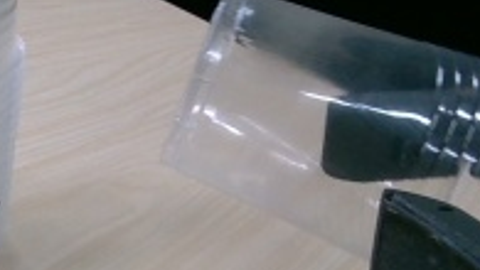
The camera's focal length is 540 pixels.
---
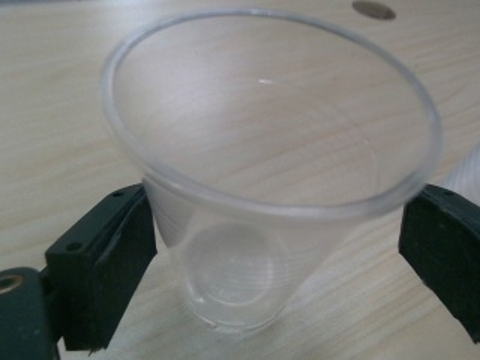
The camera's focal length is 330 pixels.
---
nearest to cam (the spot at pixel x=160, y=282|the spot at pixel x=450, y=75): the spot at pixel x=160, y=282
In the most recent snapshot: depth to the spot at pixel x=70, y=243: 6.6 cm
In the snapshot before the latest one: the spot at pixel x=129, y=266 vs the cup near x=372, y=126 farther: the spot at pixel x=129, y=266
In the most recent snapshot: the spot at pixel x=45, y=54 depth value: 22.6 cm
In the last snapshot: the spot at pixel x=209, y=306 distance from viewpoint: 12.2 cm
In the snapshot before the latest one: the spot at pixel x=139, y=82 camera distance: 41.6 cm
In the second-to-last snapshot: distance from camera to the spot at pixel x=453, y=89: 15.1 cm
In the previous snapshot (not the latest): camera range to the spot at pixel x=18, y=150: 28.6 cm
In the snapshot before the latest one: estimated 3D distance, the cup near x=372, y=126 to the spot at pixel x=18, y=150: 20.8 cm
